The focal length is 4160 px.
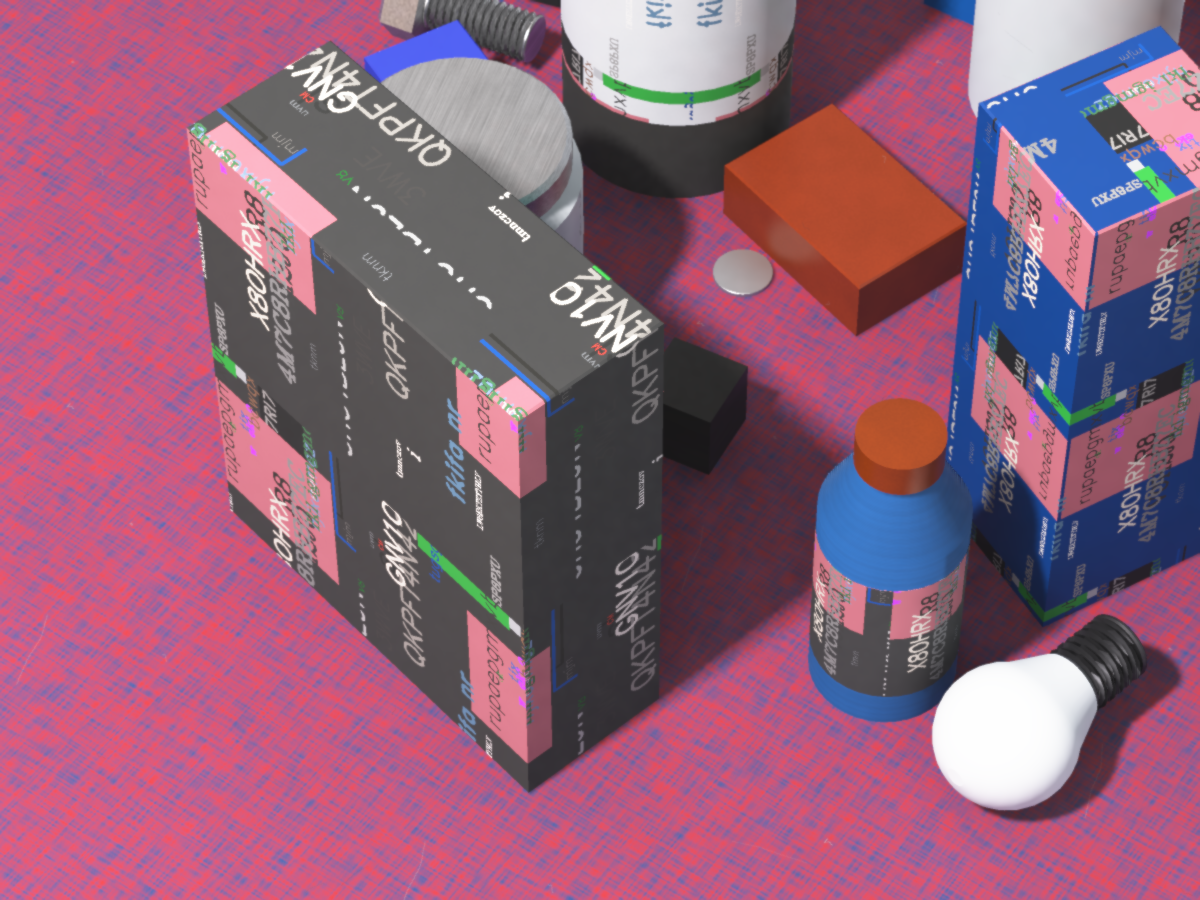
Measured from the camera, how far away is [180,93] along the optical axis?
63.66 inches

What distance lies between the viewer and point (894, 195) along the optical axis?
1.544 meters

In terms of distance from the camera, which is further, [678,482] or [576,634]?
[678,482]

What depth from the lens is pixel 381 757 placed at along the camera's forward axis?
141.8 cm

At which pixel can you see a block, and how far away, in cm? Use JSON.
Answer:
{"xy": [701, 404], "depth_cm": 147.8}

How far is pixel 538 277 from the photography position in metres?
1.291

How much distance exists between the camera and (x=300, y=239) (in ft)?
4.296

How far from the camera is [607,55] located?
5.033 ft

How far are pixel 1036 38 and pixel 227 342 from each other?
34.1cm

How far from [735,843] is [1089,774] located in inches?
4.87

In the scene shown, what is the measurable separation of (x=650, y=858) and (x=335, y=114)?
270mm

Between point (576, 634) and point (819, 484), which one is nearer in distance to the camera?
point (576, 634)

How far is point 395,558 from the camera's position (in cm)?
138.9

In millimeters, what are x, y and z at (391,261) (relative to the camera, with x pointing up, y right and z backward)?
(59, -65, -1295)

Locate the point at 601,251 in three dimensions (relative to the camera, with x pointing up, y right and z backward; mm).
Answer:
(75, 1, -1564)

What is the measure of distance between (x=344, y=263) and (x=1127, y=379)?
26.4cm

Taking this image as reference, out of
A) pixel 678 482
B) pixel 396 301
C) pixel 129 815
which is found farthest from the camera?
pixel 678 482

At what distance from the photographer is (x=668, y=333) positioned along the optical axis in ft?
5.047
